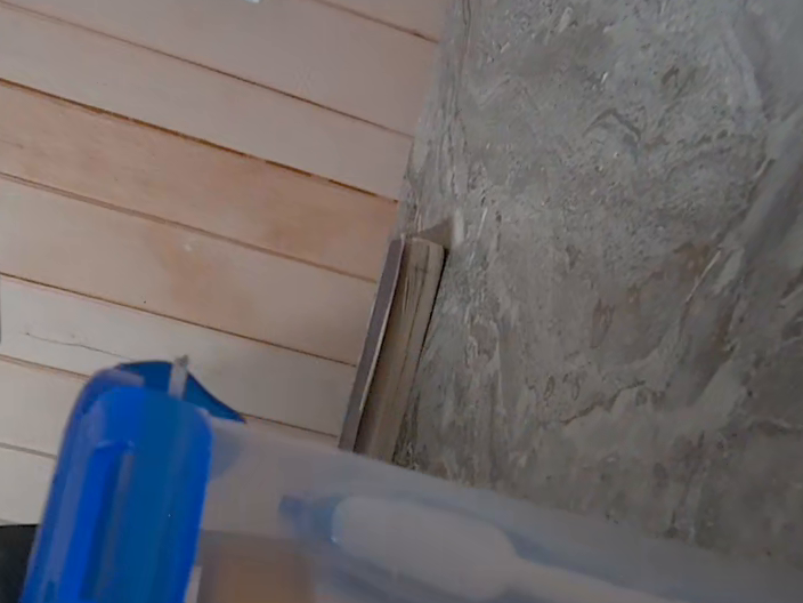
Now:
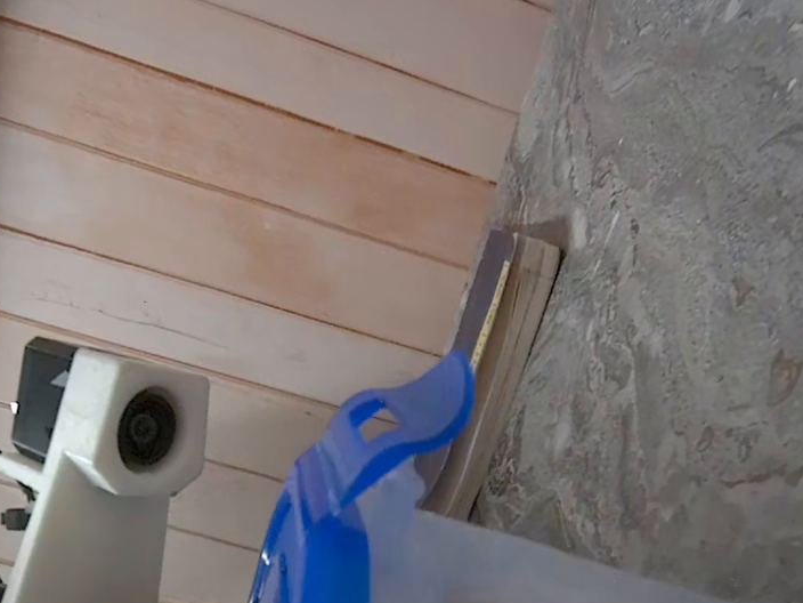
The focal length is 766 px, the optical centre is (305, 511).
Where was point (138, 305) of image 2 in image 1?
[64, 327]
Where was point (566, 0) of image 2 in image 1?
[449, 30]
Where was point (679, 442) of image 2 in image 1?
[531, 395]
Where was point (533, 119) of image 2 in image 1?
[424, 138]
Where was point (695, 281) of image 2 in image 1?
[542, 255]
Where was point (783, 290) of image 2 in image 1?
[601, 249]
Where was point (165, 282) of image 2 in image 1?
[90, 304]
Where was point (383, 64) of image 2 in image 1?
[289, 94]
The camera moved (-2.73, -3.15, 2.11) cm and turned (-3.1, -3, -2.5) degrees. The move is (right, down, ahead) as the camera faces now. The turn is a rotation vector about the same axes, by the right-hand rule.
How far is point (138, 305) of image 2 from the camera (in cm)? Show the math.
In image 1: (64, 327)
Lens distortion: small, but non-square pixels can throw off triangulation
Depth by eye ≈ 64.9 cm
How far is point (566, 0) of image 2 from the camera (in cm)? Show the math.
In image 1: (449, 30)
Lens distortion: small, but non-square pixels can throw off triangulation
Depth by eye ≈ 51.5 cm
